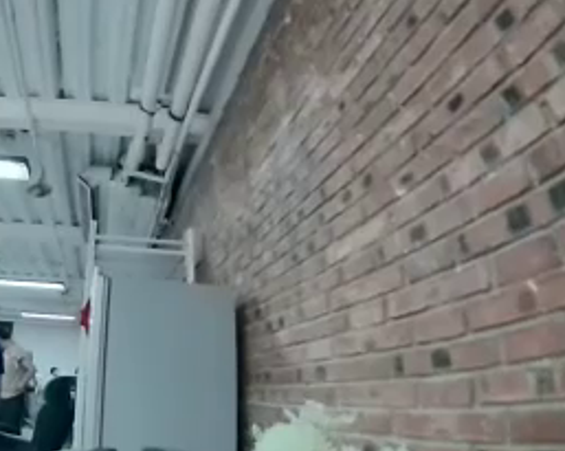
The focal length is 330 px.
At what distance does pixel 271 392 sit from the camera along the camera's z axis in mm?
1044

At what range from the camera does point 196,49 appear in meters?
1.416

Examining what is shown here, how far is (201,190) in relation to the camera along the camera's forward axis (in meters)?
2.052

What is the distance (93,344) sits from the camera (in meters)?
0.924

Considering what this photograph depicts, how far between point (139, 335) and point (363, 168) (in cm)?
84.6

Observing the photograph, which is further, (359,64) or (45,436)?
(45,436)

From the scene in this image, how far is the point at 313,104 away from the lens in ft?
3.531

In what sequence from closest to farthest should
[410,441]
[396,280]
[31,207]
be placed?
[410,441], [396,280], [31,207]

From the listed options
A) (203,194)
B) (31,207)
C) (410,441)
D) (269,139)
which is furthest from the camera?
(31,207)

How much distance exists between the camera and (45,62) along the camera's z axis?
5.045 ft

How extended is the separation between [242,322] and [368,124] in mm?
846

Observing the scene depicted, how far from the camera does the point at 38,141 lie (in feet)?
6.408

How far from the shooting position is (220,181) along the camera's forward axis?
175.1 cm

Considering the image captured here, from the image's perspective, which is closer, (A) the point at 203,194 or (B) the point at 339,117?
(B) the point at 339,117

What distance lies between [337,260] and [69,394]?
5.018 ft

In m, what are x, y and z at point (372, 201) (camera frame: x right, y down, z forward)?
(0.208, -0.056, 0.830)

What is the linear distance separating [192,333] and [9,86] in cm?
194.8

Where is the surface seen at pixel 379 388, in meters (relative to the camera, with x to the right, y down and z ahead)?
(0.225, 0.331, 0.705)

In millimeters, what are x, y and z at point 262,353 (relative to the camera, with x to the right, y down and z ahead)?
(-49, 441, 1143)

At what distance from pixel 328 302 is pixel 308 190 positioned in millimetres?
339

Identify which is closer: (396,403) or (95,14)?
(396,403)

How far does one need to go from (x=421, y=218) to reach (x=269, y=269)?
614 millimetres

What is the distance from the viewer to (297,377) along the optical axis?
3.107ft
